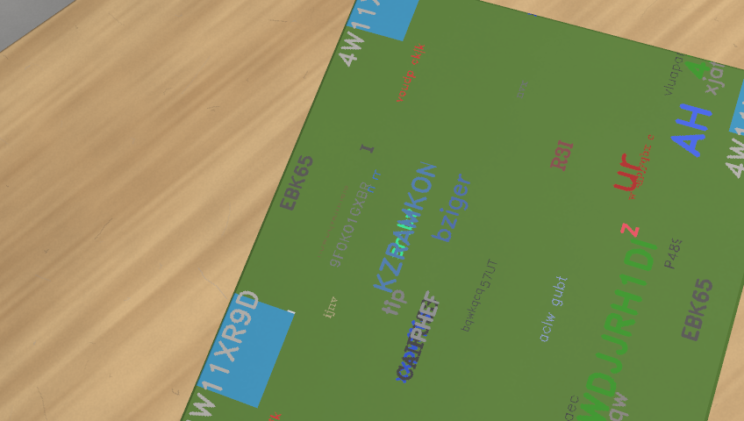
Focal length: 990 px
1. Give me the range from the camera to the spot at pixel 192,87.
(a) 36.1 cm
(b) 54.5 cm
a
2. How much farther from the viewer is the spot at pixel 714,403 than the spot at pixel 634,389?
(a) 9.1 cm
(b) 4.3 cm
a
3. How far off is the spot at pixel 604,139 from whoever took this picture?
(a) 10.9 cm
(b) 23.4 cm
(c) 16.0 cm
b
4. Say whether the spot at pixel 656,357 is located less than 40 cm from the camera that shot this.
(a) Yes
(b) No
a
